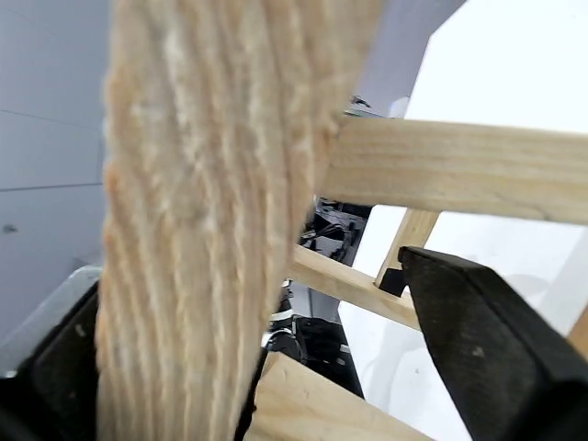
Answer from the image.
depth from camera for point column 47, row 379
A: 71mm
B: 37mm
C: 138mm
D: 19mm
A
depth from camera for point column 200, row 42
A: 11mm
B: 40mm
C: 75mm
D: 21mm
C
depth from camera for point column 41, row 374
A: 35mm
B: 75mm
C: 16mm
B
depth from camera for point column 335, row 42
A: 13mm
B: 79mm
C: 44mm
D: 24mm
B
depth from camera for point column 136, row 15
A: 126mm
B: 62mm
B
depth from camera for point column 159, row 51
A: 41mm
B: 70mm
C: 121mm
B
